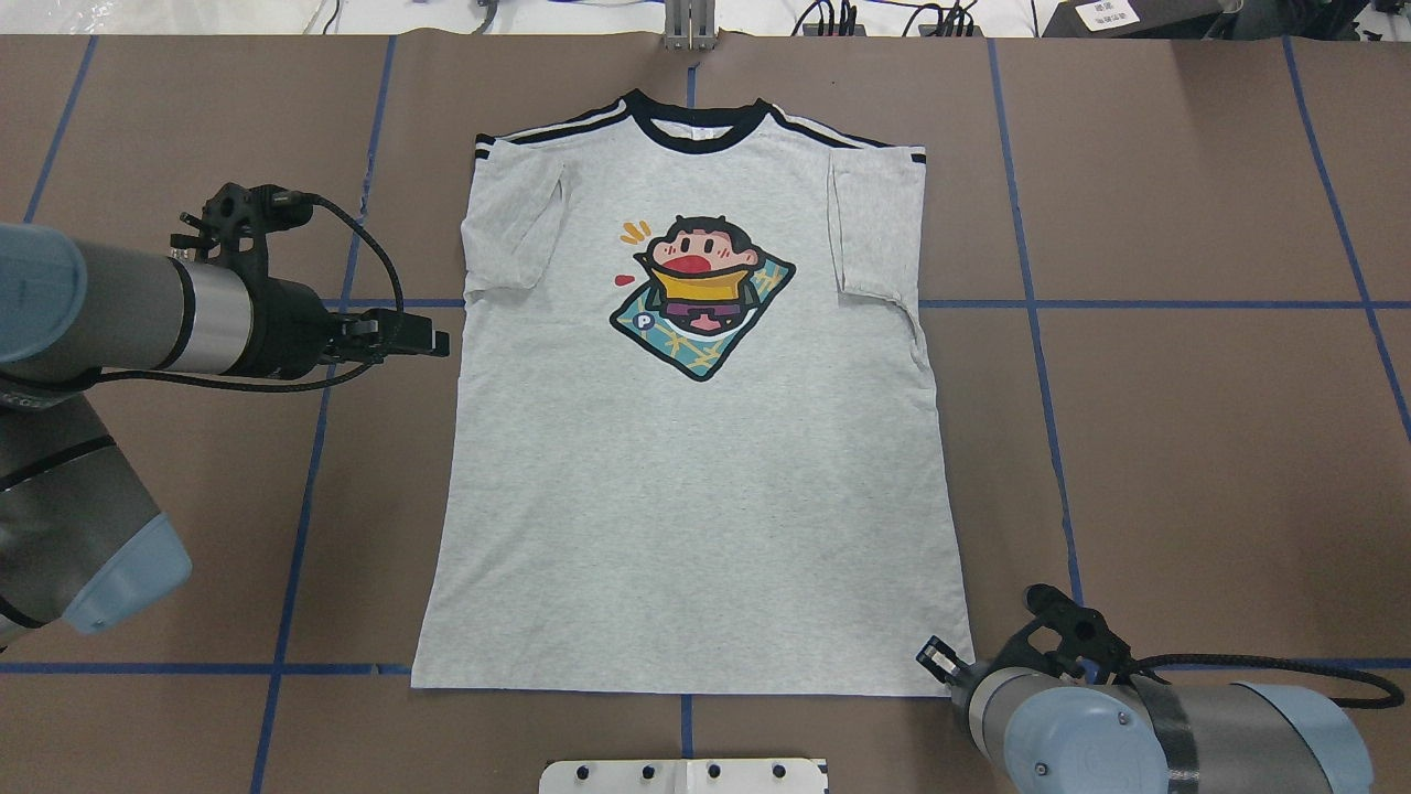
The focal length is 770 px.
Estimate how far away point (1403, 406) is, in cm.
86.1
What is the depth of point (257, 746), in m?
0.730
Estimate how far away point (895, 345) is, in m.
0.884
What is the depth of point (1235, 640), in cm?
77.3
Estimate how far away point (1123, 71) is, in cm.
102.8
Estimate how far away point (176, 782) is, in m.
0.712
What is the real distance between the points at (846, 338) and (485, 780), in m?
0.586
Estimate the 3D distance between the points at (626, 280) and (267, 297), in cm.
43.1
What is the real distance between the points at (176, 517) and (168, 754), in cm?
22.8
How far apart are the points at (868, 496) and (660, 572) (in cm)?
23.2
